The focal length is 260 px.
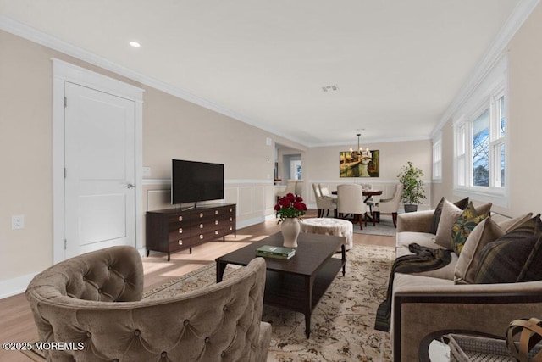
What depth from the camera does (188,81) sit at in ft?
12.1

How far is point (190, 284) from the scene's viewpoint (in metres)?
2.60

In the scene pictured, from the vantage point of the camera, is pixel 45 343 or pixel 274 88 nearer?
pixel 45 343

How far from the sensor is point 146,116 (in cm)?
359

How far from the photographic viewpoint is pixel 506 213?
241cm

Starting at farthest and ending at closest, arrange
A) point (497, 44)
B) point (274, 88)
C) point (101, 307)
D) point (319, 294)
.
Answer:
point (274, 88), point (497, 44), point (319, 294), point (101, 307)

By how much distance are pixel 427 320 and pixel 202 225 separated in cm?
326

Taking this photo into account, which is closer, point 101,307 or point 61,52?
point 101,307

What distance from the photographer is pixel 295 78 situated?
11.6ft

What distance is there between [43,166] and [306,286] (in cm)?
276

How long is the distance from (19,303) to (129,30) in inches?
101

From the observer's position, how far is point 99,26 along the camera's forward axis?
2377 mm

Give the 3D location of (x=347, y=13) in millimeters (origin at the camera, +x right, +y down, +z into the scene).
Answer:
(639, -1397, 2174)

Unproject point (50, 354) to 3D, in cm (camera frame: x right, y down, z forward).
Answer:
(-54, 42, 64)

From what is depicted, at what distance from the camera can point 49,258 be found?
8.67 feet

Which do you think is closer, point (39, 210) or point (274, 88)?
point (39, 210)

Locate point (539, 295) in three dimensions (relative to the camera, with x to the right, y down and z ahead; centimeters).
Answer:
(99, 42, 96)

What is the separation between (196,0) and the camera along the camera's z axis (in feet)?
6.64

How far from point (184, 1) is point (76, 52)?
1603 mm

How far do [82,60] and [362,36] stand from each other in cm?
300

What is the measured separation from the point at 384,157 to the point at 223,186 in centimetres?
578

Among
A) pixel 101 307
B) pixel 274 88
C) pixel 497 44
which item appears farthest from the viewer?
pixel 274 88

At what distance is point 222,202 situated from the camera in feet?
16.4
